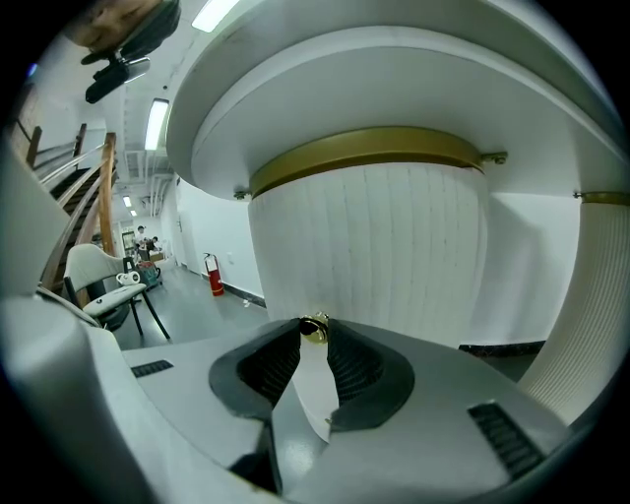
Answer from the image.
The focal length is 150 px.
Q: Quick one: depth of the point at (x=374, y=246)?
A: 0.087 metres
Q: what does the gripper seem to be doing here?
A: It seems to be reaching for or gripping a small gold knob on the white fluted piece.
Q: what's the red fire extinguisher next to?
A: The white wall
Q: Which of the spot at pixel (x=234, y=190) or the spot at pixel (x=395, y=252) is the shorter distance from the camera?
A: the spot at pixel (x=395, y=252)
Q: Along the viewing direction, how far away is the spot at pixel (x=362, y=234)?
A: 0.089 metres
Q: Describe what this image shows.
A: A fisheye gripper view of a large white fluted column-like piece with a gold band, in a white-walled room with a chair, a fire extinguisher and a wooden-railed staircase to the left.
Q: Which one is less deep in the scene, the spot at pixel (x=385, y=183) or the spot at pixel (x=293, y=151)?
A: the spot at pixel (x=385, y=183)
